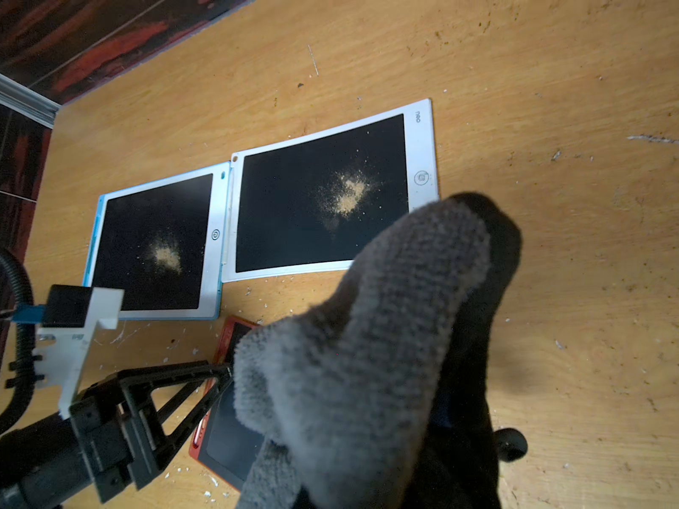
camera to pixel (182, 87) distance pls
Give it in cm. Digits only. 45.8
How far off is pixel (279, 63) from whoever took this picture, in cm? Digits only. 38.0
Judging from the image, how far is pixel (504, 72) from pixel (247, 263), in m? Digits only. 0.314
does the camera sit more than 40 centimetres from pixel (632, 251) Nope.
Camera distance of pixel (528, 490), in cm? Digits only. 19.5
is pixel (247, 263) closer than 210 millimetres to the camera Nope.
